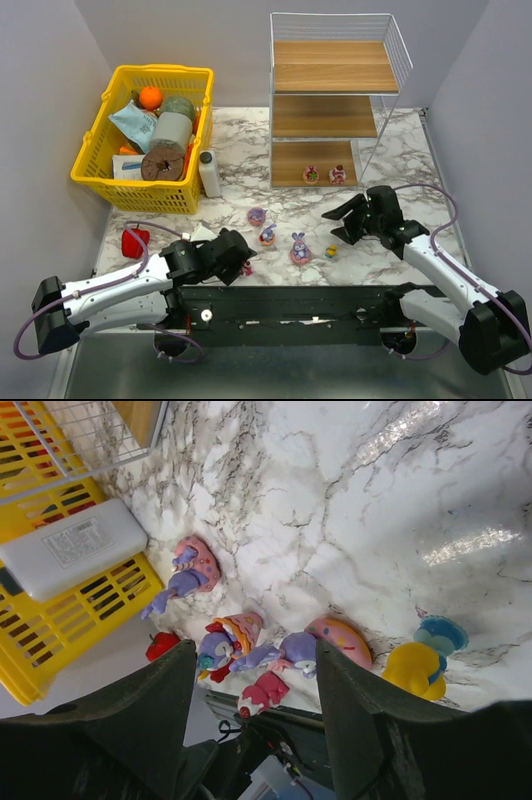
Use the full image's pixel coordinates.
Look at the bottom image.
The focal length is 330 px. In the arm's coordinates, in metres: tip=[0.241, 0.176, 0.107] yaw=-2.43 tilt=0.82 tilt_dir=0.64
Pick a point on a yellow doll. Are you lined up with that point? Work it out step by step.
Yellow doll: at (419, 663)
Going straight down, the gripper lands at: (374, 554)
Error right in the image ≈ 0.056 m
Error up in the image ≈ -0.014 m
Image right, in the arm's axes = (cos(yaw), sin(yaw)) = (cos(-2.43), sin(-2.43)) = (-0.757, -0.653)
Image up, in the arm's axes = (-sin(yaw), cos(yaw)) = (0.653, -0.757)
Move = error right * image right + error up * image up = 0.056 * (-0.757, -0.653) + (-0.014) * (0.653, -0.757) = (-0.052, -0.026) m
Target = tip + move = (0.241, 0.176) + (-0.052, -0.026) = (0.189, 0.150) m
Length of the move = sqrt((-0.052)^2 + (-0.026)^2) = 0.058 m
Lined up (within 0.02 m)? 0.058 >= 0.02, so no
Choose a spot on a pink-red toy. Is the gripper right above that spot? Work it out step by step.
Pink-red toy: at (265, 694)
Going straight down, the gripper lands at: (374, 554)
Error right in the image ≈ -0.072 m
Error up in the image ≈ -0.239 m
Image right, in the arm's axes = (cos(yaw), sin(yaw)) = (cos(-2.43), sin(-2.43)) = (-0.757, -0.653)
Image up, in the arm's axes = (-sin(yaw), cos(yaw)) = (0.653, -0.757)
Move = error right * image right + error up * image up = -0.072 * (-0.757, -0.653) + (-0.239) * (0.653, -0.757) = (-0.102, 0.228) m
Target = tip + move = (0.241, 0.176) + (-0.102, 0.228) = (0.139, 0.404) m
Length of the move = sqrt((-0.102)^2 + 0.228^2) = 0.250 m
Lined up (within 0.02 m)? 0.250 >= 0.02, so no
